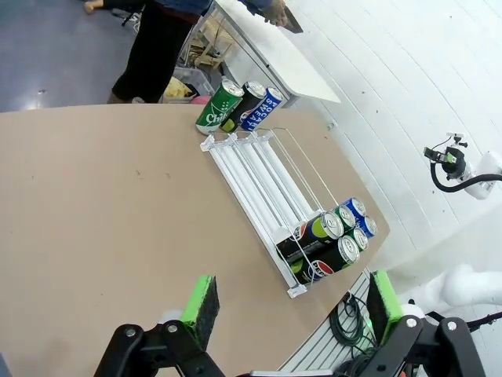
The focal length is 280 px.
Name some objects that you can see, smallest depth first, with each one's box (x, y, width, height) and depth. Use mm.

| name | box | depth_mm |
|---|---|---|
| black soda can | [290, 236, 70, 48] | 480 |
| black soda can | [276, 211, 68, 52] | 484 |
| green soda can | [196, 79, 48, 56] | 556 |
| blue soda can | [358, 216, 20, 23] | 600 |
| blue soda can | [343, 197, 23, 25] | 609 |
| black soda can | [220, 81, 46, 52] | 613 |
| blue soda can | [241, 87, 42, 44] | 677 |
| white wire can rack | [201, 128, 137, 170] | 685 |
| white table | [193, 0, 147, 108] | 1320 |
| clear plastic bin | [162, 67, 53, 37] | 2195 |

